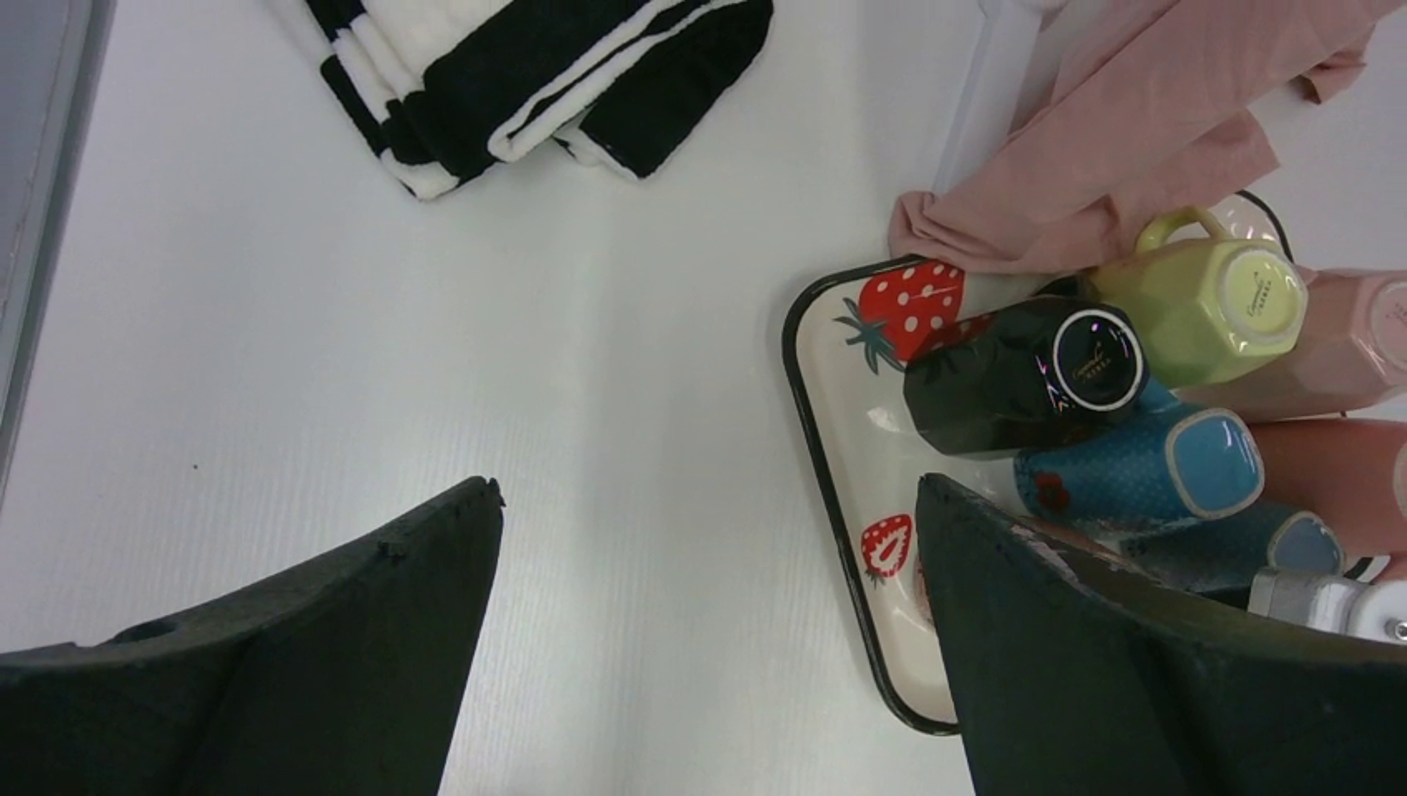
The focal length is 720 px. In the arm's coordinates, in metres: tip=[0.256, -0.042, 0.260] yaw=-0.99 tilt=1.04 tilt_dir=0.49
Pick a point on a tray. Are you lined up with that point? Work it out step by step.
Tray: at (871, 456)
Going straight down, the gripper lands at: (639, 502)
Offset right in the picture ≈ 0.134 m
Offset up in the picture ≈ 0.026 m
Picture right, in the arm's axes = (cos(yaw), sin(yaw)) = (cos(-0.99), sin(-0.99)) = (0.549, -0.836)
Picture up, in the arm's axes = (-sin(yaw), cos(yaw)) = (0.836, 0.549)
Move = offset right × picture right + offset up × picture up = 0.134 × (0.549, -0.836) + 0.026 × (0.836, 0.549) = (0.095, -0.098) m
Target = tip + move = (0.256, -0.042) + (0.095, -0.098) = (0.351, -0.140) m
Distance to move = √(0.095² + (-0.098)²) = 0.136 m
Lined up (within 0.02 m)? 0.136 ≥ 0.02, so no
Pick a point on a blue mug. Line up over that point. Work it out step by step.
Blue mug: at (1160, 476)
Going straight down, the gripper lands at: (639, 502)
Offset right in the picture ≈ 0.240 m
Offset up in the picture ≈ 0.010 m
Picture right, in the arm's axes = (cos(yaw), sin(yaw)) = (cos(-0.99), sin(-0.99)) = (0.549, -0.836)
Picture up, in the arm's axes = (-sin(yaw), cos(yaw)) = (0.836, 0.549)
Move = offset right × picture right + offset up × picture up = 0.240 × (0.549, -0.836) + 0.010 × (0.836, 0.549) = (0.140, -0.195) m
Target = tip + move = (0.256, -0.042) + (0.140, -0.195) = (0.396, -0.237) m
Distance to move = √(0.140² + (-0.195)²) = 0.240 m
Lined up before the move (within 0.02 m)? 0.240 ≥ 0.02, so no
